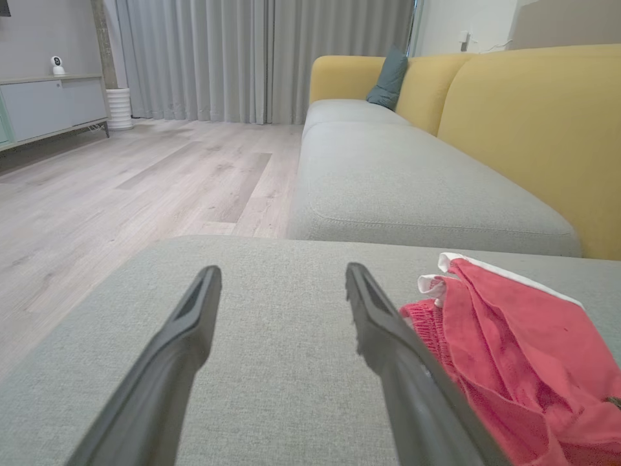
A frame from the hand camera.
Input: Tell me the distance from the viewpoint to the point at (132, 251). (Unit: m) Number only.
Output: 1.06
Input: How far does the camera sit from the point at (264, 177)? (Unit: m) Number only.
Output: 1.87
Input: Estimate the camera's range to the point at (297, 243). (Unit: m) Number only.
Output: 0.46
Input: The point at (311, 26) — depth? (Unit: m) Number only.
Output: 3.26
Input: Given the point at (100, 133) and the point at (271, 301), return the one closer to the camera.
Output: point at (271, 301)
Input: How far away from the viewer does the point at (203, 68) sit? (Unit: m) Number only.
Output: 3.40
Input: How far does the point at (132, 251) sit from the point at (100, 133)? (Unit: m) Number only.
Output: 2.39
